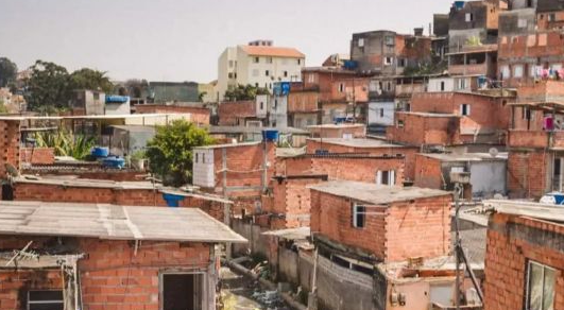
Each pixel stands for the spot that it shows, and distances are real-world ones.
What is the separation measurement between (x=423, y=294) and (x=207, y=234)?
8.47 m

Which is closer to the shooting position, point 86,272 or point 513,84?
point 86,272

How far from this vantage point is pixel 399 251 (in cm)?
2008

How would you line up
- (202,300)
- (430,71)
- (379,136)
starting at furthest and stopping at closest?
(430,71) → (379,136) → (202,300)

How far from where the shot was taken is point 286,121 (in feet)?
194

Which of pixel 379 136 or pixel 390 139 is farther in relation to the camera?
pixel 379 136

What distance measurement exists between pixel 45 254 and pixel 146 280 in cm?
151

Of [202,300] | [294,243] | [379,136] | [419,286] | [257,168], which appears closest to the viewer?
[202,300]

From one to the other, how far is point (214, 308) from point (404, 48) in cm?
5767

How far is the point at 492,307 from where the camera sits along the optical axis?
10969 mm

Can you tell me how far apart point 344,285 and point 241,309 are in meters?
4.20

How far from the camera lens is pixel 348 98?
187ft

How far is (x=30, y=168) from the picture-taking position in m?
23.1

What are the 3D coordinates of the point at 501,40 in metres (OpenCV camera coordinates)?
(14.80, -7.71, 47.44)

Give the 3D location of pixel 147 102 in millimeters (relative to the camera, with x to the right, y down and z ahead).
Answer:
(-12344, -4840, 67780)

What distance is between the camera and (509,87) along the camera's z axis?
4632 cm

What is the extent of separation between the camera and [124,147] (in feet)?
146

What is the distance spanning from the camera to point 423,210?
20431 millimetres

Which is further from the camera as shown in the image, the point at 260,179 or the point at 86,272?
the point at 260,179

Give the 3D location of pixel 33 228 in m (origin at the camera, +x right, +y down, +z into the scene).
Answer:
(-3.50, 1.05, 10.55)

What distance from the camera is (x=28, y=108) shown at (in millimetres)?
72078

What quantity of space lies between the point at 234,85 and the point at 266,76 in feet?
12.9

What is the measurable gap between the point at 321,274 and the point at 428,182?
1393cm
